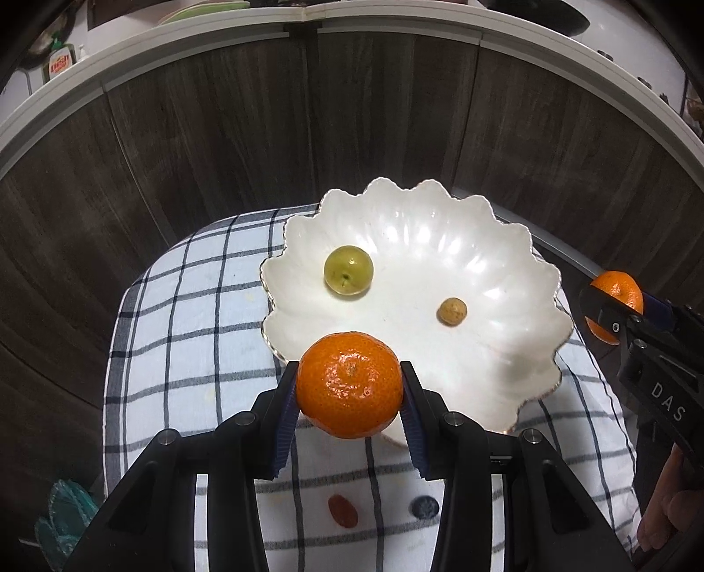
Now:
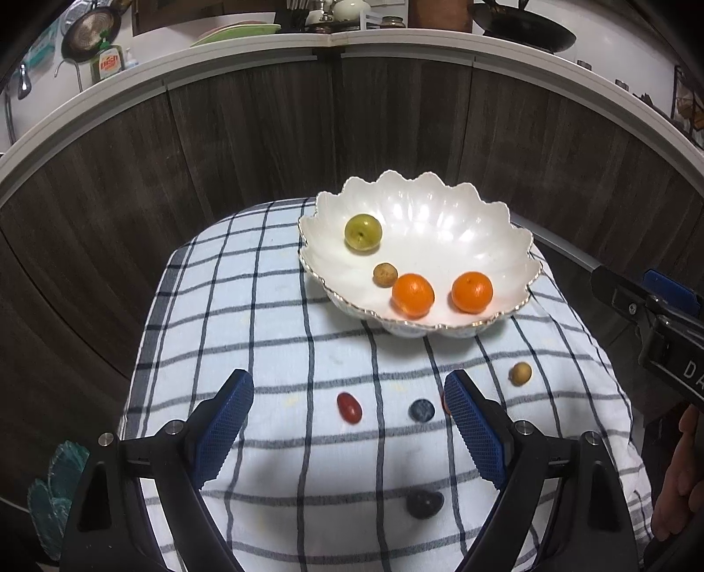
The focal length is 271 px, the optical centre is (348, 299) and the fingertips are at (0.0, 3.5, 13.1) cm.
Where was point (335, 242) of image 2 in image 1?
[314, 284]
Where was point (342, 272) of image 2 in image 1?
[323, 328]
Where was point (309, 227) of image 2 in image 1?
[274, 277]
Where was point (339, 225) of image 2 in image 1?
[317, 260]
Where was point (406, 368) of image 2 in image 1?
[404, 459]
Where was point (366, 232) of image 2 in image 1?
[352, 273]
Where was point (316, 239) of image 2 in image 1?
[285, 291]
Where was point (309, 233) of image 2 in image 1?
[275, 287]
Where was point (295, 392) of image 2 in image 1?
[279, 491]
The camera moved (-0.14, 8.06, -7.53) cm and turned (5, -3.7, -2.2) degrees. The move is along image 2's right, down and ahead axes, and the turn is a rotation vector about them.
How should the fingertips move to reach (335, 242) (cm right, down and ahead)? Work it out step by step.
Same point in image 1: (314, 284)
Lens distortion: small
Without the rotation = (314, 284) rotated by (-5, 3.7, 2.2) degrees = (332, 307)
Shift in y = 307 - 242 = 65 px
Pixels from centre = 307 - 299 = 8 px
Depth = (focal length * move down - pixels from centre * move ahead) / shift = (271 * 8.06 - 8 * (-7.53)) / 65 = (2184.26 - (-60.24)) / 65 = 2244.5 / 65 = 34.5 cm
Right of the camera ~ -1.6 cm
Down from the camera ~ -7.4 cm
From the fingertips = (right, down, depth) - fingertips = (-1.6, -7.4, 34.5) - (0.0, 3.5, 13.1) = (-1.6, -10.9, 21.4) cm
Between the fingers? no
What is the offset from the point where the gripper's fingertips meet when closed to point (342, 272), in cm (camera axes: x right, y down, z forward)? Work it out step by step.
Same point in image 1: (323, 328)
Lens distortion: small
Without the rotation = (323, 328) rotated by (-5, 3.7, 2.2) degrees = (339, 351)
Shift in y = 351 - 272 = 79 px
Pixels from centre = 351 - 299 = 52 px
Depth = (focal length * move down - pixels from centre * move ahead) / shift = (271 * 8.06 - 52 * (-7.53)) / 79 = (2184.26 - (-391.56)) / 79 = 2575.82 / 79 = 32.6 cm
Right of the camera = (x - centre x) * depth / focal length = (342 - 348) * 32.6 / 271 = -0.7 cm
Down from the camera = (y - centre y) * depth / focal length = (272 - 299) * 32.6 / 271 = -3.2 cm
From the fingertips = (right, down, depth) - fingertips = (-0.7, -3.2, 32.6) - (0.0, 3.5, 13.1) = (-0.7, -6.7, 19.5) cm
Between the fingers? no
